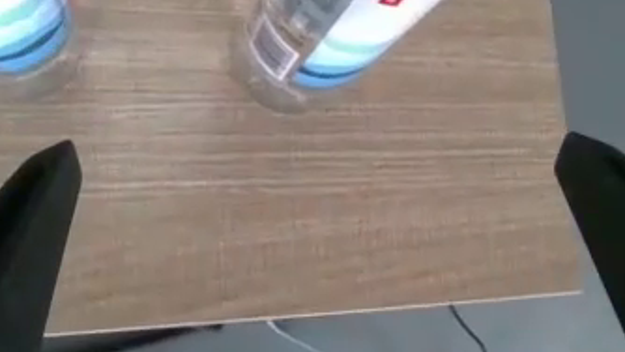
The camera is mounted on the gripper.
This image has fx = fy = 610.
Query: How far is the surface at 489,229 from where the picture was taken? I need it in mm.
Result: Roughly 323 millimeters.
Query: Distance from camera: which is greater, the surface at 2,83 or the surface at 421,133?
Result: The surface at 421,133.
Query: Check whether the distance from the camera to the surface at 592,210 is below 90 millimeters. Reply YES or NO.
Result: NO
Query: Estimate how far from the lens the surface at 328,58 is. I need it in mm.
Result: About 224 millimeters from the camera.
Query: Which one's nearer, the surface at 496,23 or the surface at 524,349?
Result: I'd say the surface at 496,23.
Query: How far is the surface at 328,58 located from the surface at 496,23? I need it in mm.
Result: Looks like 161 millimeters.
